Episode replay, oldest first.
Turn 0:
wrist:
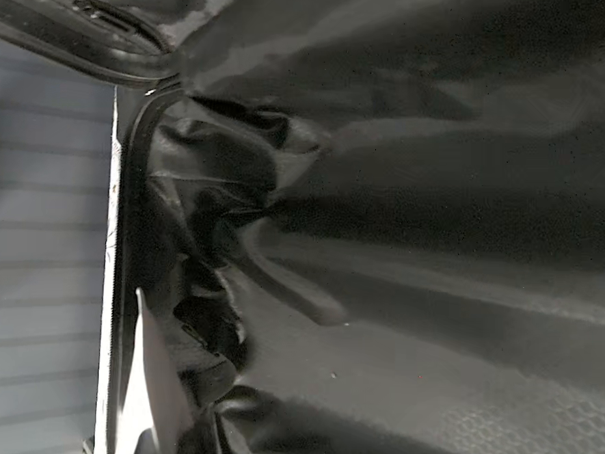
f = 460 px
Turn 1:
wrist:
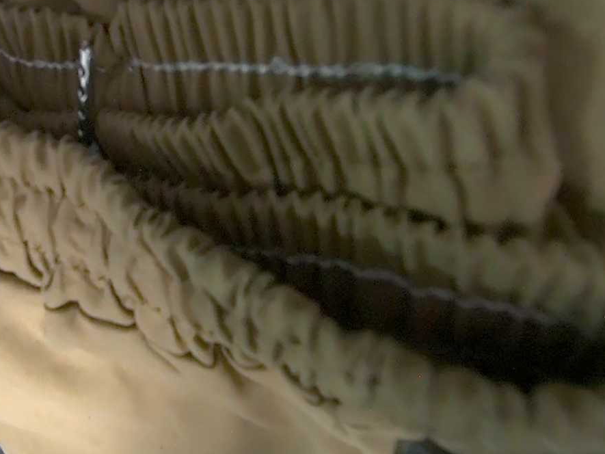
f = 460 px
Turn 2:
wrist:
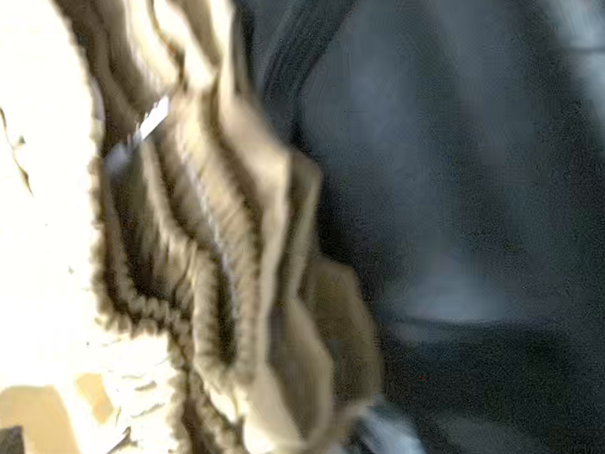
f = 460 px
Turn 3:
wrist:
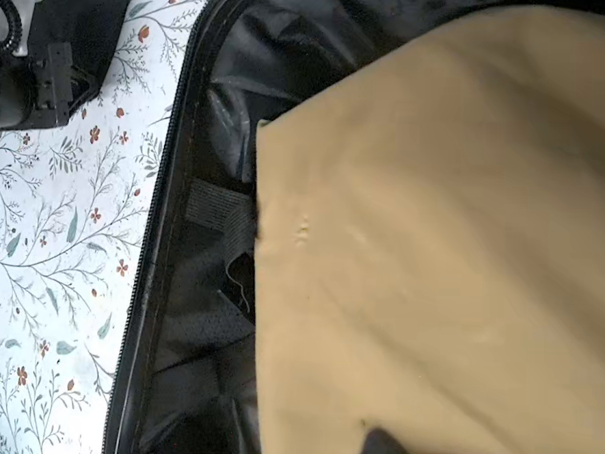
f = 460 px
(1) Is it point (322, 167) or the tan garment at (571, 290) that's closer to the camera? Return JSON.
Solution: {"estimate": "tan garment at (571, 290)"}
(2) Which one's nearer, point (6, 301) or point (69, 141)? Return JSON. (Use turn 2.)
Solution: {"estimate": "point (69, 141)"}
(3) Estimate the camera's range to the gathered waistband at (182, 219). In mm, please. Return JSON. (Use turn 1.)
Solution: {"estimate_mm": 86}
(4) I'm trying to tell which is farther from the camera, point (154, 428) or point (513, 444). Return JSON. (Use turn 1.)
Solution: {"estimate": "point (154, 428)"}
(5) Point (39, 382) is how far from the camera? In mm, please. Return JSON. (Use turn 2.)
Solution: {"estimate_mm": 170}
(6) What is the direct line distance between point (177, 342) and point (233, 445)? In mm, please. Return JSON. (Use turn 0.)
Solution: {"estimate_mm": 79}
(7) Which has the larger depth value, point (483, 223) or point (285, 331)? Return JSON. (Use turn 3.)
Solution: {"estimate": "point (285, 331)"}
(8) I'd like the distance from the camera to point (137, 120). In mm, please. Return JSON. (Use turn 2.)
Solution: {"estimate_mm": 115}
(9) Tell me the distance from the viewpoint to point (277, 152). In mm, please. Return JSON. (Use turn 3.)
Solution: {"estimate_mm": 237}
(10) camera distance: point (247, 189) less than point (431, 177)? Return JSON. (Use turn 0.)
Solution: {"estimate": false}
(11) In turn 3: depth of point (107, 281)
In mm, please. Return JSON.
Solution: {"estimate_mm": 393}
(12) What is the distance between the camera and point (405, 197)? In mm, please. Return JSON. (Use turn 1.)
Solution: {"estimate_mm": 78}
